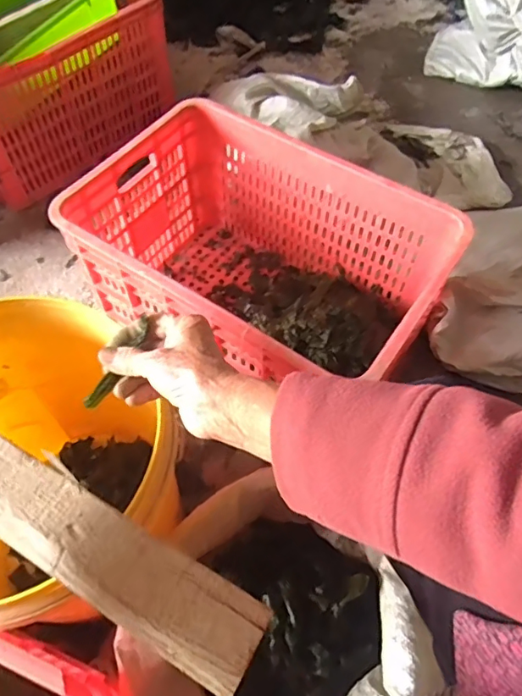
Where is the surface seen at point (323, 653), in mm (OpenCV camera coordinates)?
(65, 316, 541)

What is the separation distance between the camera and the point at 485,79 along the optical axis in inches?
62.31

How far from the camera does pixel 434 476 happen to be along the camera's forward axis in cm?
29.6

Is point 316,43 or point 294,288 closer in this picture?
point 294,288

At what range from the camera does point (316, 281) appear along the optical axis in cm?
100.6

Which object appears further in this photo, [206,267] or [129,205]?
[206,267]

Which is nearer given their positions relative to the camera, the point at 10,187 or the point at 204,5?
the point at 10,187

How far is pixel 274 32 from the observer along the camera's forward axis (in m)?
1.72

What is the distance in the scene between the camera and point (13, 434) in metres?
0.75

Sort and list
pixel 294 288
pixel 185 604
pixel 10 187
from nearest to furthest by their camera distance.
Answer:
pixel 185 604 → pixel 294 288 → pixel 10 187

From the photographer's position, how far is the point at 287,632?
0.55 meters

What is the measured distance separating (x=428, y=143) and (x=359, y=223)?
2.058 ft

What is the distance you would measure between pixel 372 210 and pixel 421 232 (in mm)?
89

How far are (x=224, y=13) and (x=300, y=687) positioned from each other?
6.225 ft

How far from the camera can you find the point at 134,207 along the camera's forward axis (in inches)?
36.46

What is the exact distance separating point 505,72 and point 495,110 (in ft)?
0.42

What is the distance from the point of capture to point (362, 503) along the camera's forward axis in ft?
1.04

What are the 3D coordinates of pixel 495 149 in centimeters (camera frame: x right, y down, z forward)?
(62.3, -52.9, 138.8)

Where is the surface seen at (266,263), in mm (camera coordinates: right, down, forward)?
(12, -176, 1092)

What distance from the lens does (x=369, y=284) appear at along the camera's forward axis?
99.0 cm

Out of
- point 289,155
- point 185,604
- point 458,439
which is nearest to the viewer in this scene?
point 458,439

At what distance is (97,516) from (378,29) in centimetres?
187.5

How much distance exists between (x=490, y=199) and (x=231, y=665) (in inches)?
45.30
